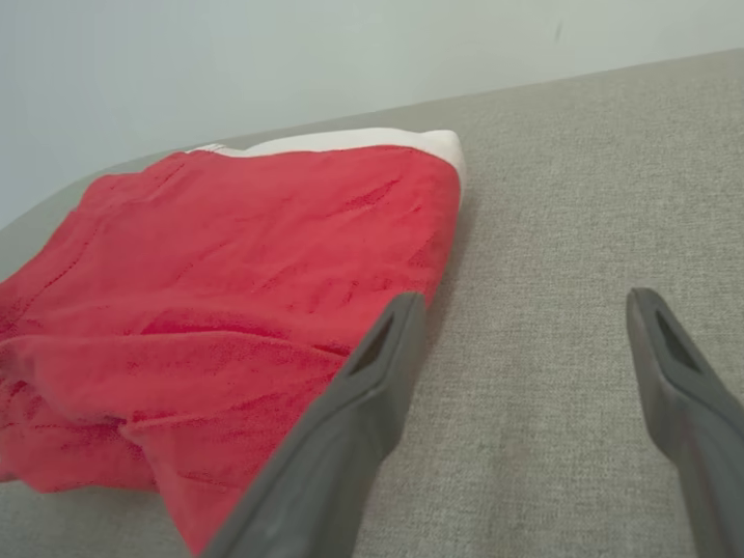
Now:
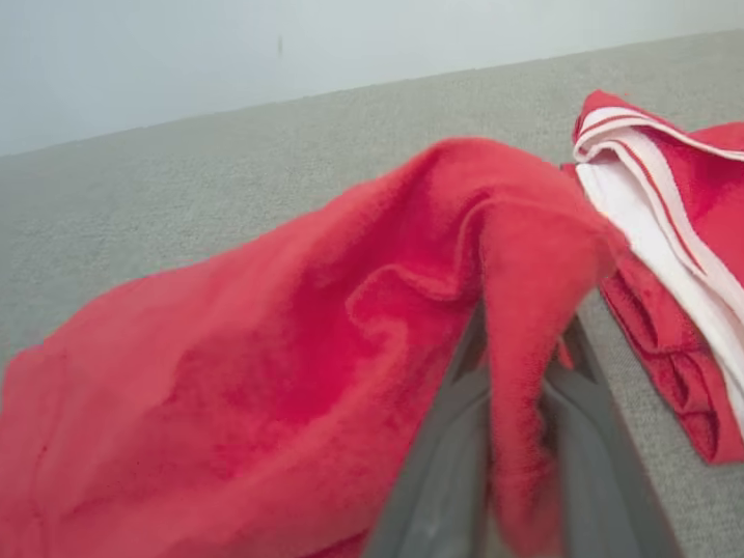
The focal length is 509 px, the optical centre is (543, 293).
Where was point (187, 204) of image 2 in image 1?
[553, 166]
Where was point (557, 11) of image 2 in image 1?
out of view
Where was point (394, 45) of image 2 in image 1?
[676, 30]
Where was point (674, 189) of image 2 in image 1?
out of view
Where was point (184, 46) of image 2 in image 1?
[478, 35]
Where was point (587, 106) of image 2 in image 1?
out of view
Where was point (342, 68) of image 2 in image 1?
[619, 56]
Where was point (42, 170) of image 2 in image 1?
hidden
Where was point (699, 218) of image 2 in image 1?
out of view
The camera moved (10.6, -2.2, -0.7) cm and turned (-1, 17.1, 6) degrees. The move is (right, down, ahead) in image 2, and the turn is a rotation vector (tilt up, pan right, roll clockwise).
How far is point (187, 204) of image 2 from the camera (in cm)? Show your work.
Same point in image 1: (553, 166)
Lens distortion: small
Without the rotation = (553, 166) rotated by (1, -17.1, -6) degrees = (382, 159)
Shift in x = 382 - 187 = 195 px
Pixels from centre = 382 - 543 = -161 px
Depth = (focal length × move right - pixels from centre × move ahead) / shift = (509 × 10.6 - (-161) × (-0.7)) / 195 = (5395.4 - 112.7) / 195 = 5282.7 / 195 = 27.1 cm
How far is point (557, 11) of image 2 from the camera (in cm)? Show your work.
Same point in image 1: out of view, so can't triangulate
Depth by eye ≈ 53.1 cm
